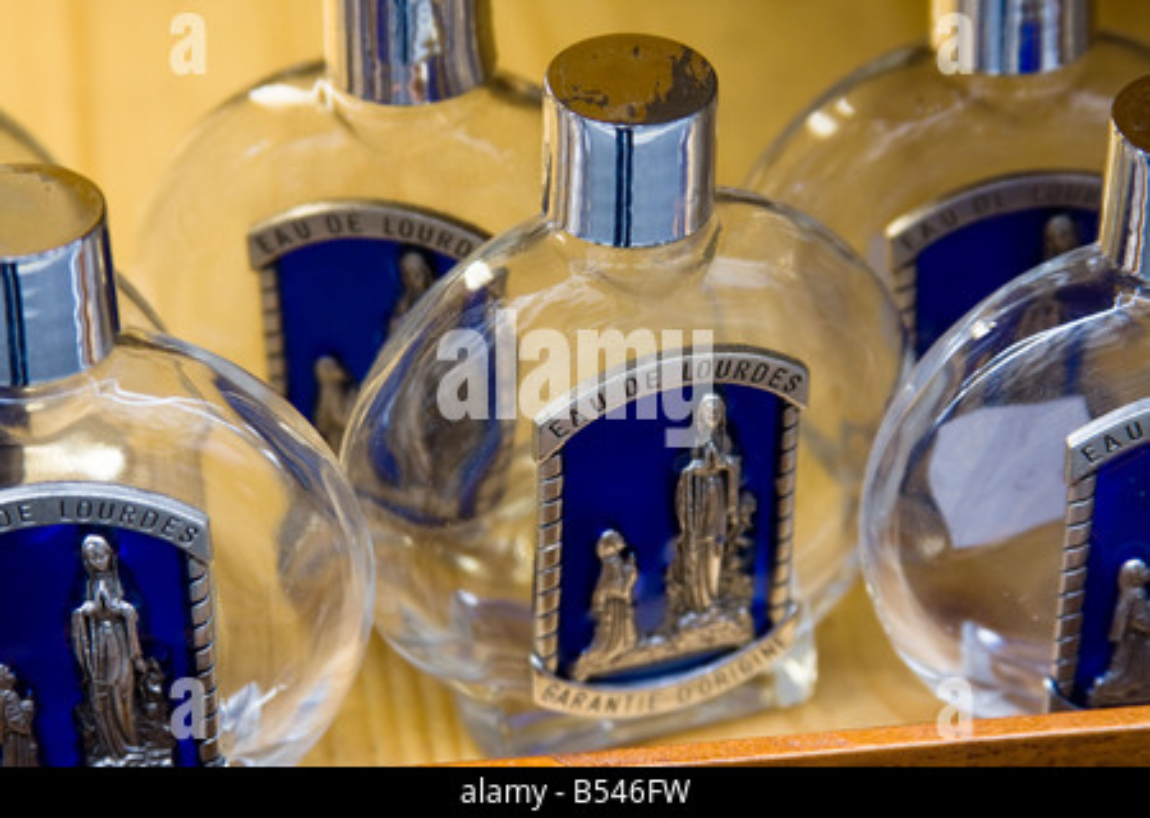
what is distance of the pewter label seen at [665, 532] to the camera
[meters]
0.485 meters

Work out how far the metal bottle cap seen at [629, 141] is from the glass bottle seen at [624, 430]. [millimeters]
44 millimeters

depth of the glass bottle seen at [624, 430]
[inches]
18.8 inches

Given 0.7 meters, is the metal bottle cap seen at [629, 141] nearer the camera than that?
yes

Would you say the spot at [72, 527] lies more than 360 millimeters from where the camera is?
yes

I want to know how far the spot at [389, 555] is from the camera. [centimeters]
49.0 centimeters

